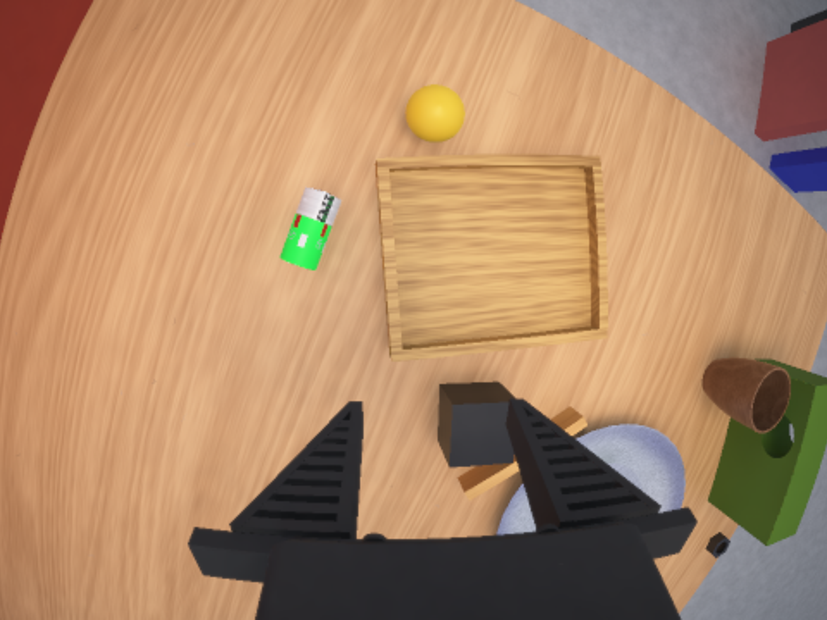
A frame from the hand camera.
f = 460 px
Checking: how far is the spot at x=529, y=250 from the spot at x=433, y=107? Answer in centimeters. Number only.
12.2
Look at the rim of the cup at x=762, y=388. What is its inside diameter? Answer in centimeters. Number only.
5.3
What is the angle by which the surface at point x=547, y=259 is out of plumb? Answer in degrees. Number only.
90
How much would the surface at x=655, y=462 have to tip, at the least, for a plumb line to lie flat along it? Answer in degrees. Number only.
72
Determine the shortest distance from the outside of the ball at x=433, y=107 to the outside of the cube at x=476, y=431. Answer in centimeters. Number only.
17.1
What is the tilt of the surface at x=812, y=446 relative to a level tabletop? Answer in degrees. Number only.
0
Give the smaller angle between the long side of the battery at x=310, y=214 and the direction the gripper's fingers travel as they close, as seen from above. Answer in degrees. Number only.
69
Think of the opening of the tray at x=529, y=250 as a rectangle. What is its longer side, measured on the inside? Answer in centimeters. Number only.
14.8
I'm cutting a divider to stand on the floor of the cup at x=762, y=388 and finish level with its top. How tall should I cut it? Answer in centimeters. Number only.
7.1
